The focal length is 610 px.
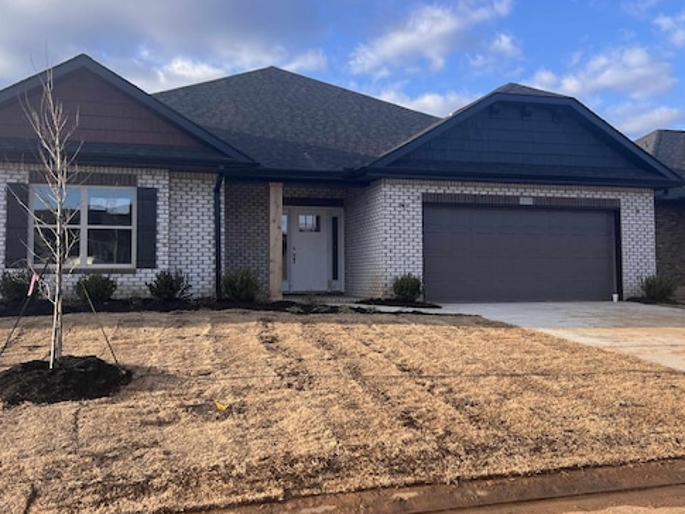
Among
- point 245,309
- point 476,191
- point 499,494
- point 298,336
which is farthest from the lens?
point 476,191

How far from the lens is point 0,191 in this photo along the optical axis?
1178 cm

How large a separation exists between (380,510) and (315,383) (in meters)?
2.45

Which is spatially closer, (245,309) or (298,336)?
(298,336)

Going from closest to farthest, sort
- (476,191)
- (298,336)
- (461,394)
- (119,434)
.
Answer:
(119,434)
(461,394)
(298,336)
(476,191)

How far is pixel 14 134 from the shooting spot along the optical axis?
38.9 feet

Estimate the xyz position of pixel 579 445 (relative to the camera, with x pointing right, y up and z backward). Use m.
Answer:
(1.79, -1.42, -4.69)

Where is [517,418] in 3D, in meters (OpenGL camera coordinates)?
(1.47, -1.36, -5.21)

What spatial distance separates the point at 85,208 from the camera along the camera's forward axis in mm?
12251

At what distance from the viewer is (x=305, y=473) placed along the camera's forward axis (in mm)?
4106

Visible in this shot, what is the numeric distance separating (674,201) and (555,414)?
54.3 feet

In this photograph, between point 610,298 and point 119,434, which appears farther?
point 610,298

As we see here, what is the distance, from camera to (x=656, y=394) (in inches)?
236

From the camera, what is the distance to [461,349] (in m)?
7.82

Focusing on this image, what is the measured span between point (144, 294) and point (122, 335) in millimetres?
4488

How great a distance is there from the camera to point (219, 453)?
14.3 feet

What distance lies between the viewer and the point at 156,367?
21.3 feet

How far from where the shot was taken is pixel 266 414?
517 centimetres

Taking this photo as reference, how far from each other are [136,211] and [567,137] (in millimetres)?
10489

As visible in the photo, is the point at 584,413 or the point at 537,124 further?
the point at 537,124

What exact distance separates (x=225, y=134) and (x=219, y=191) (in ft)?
9.14

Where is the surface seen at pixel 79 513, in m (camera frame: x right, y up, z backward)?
(-1.50, -1.46, -3.55)

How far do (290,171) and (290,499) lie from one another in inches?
417
